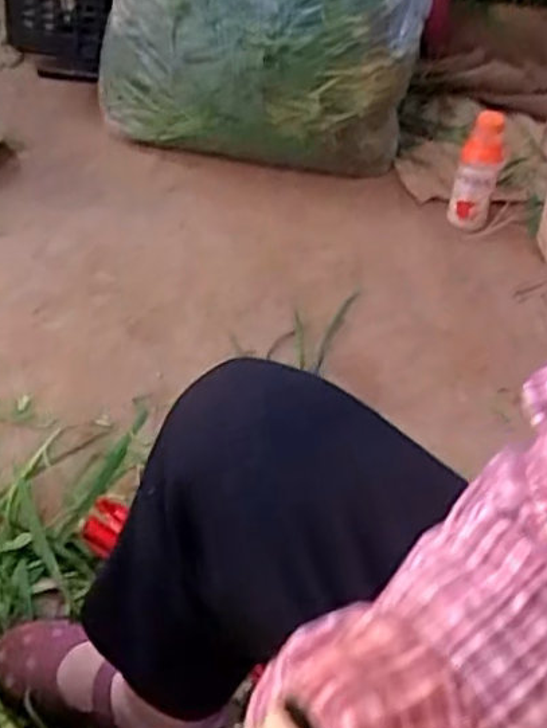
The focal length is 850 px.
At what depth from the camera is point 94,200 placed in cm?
139.2

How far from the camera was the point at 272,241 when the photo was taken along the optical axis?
4.400ft

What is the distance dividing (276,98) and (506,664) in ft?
3.701

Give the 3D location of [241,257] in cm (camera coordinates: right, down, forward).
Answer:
(-5.0, -16.7, 131.5)

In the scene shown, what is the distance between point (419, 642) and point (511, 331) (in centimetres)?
92.5

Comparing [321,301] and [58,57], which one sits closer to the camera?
[321,301]

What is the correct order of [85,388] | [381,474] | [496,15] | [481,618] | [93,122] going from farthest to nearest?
[496,15], [93,122], [85,388], [381,474], [481,618]

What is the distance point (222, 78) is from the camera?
4.396 ft

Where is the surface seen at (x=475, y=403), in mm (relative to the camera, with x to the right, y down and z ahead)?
(262, 51, 1119)

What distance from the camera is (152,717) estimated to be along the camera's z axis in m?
0.694

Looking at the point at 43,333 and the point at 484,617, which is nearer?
the point at 484,617

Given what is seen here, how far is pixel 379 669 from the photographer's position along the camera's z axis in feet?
1.077

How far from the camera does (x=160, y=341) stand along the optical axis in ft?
3.980

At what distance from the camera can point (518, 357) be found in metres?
1.182

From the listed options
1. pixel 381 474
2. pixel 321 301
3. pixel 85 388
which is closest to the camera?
pixel 381 474

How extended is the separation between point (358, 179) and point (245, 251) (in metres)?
0.293

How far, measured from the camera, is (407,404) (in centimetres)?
111.4

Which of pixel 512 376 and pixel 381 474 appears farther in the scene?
pixel 512 376

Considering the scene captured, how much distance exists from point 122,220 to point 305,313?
35.0cm

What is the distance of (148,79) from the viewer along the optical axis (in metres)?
1.429

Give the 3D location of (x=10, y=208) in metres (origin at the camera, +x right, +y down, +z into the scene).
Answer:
(-0.426, -0.251, 1.352)

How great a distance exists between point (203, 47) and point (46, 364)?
57.1cm

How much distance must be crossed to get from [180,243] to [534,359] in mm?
554
